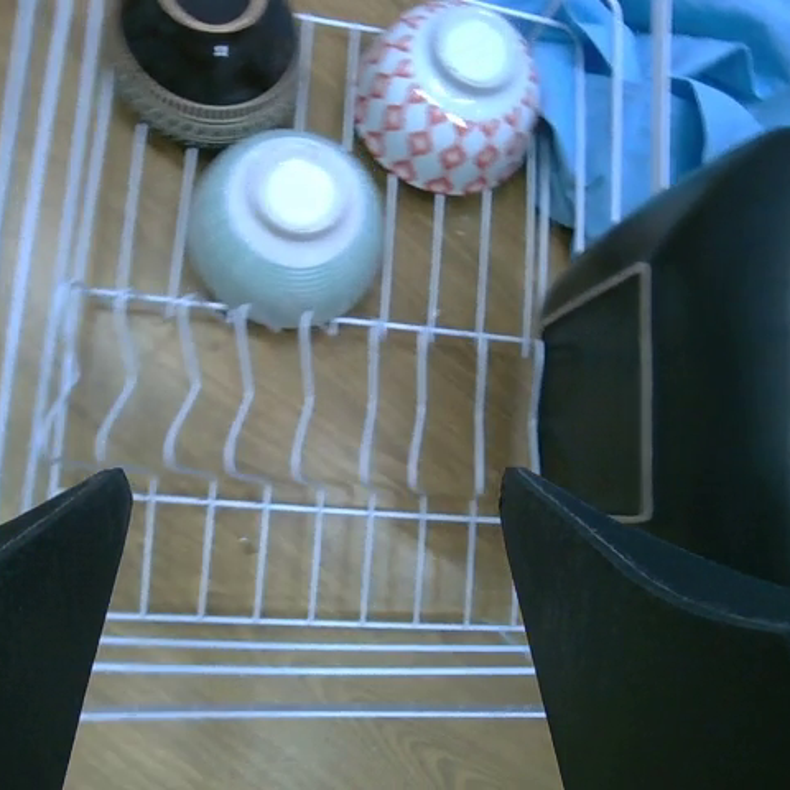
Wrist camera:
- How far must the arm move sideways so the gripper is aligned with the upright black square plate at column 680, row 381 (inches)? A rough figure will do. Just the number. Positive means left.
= -5
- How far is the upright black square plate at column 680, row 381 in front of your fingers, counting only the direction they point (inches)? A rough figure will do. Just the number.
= 3
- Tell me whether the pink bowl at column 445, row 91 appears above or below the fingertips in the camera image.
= above
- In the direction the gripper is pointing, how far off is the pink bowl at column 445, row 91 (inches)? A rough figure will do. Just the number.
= 11
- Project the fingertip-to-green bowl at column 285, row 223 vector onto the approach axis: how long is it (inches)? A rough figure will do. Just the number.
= 7
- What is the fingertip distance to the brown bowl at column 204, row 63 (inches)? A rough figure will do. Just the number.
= 10
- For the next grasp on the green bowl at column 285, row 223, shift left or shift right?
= left
